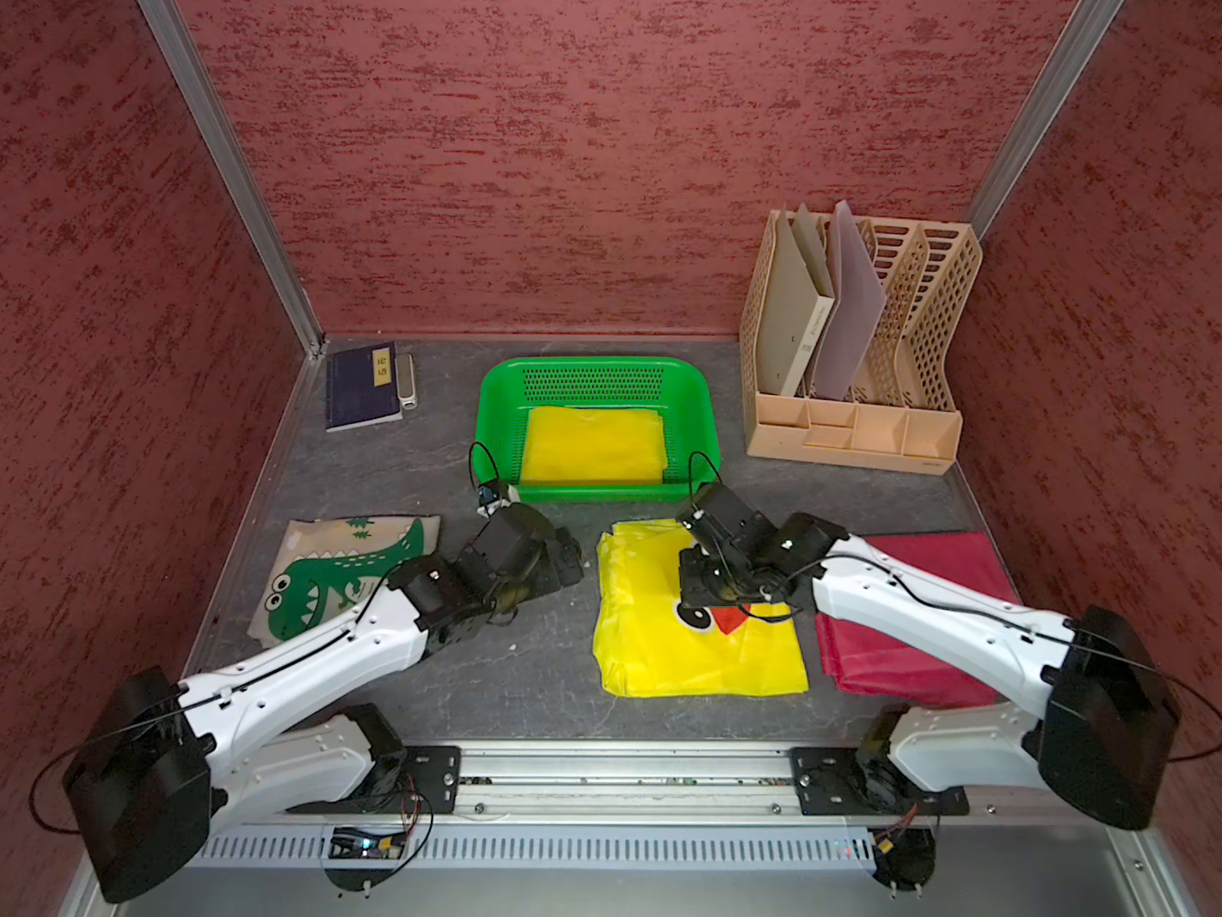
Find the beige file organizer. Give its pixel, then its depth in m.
(850, 329), 1.015 m
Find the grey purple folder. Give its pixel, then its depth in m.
(862, 289), 0.951 m
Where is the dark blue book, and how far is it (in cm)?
(360, 389), 113.5 cm
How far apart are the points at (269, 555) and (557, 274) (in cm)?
66.5
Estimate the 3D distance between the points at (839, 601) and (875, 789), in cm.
28.3
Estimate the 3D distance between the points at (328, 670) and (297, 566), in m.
0.46
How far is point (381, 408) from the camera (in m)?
1.11
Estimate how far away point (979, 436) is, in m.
1.05
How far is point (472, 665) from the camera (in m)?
0.84
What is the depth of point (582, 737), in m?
0.79
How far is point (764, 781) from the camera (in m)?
0.77
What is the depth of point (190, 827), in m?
0.42
